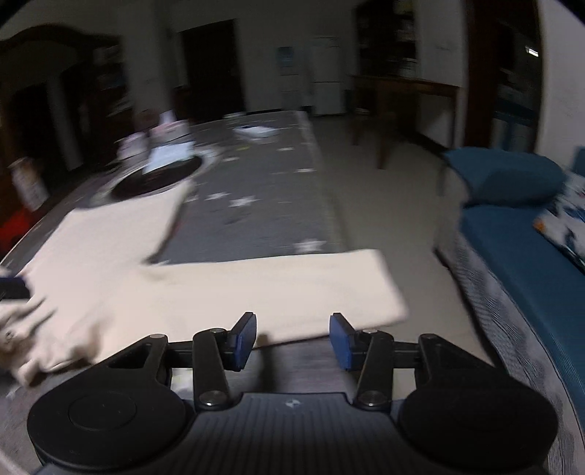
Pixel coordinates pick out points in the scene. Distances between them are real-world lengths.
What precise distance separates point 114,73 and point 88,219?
12.627ft

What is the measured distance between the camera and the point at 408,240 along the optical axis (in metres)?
1.266

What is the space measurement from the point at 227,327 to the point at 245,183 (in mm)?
247

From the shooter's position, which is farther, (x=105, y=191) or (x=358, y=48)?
(x=358, y=48)

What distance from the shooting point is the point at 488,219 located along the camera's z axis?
0.730 metres

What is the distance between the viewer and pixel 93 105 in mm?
2780

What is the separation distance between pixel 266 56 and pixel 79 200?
4574 millimetres

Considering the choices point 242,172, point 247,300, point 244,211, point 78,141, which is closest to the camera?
point 247,300

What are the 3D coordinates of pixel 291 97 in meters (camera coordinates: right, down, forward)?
(-0.013, -2.739, 4.236)

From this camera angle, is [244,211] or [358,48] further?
[358,48]

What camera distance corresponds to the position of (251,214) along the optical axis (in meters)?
0.299

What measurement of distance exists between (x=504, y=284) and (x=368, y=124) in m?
3.023

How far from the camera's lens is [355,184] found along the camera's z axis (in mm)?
1801

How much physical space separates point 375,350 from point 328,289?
0.113 m

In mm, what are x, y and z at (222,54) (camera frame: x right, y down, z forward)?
(-1225, -3464, 3696)

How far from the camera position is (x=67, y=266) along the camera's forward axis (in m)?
0.272

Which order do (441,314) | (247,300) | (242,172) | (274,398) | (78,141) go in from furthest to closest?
(78,141) → (441,314) → (242,172) → (247,300) → (274,398)

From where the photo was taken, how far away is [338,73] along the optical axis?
366.8 centimetres

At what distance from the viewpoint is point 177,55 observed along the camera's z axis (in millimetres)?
3146

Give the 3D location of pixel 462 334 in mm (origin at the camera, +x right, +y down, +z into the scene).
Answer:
(615, 293, 813)

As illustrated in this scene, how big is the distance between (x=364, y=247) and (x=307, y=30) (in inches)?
169.99

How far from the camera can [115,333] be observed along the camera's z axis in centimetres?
17.8

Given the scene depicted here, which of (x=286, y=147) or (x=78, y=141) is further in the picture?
(x=78, y=141)
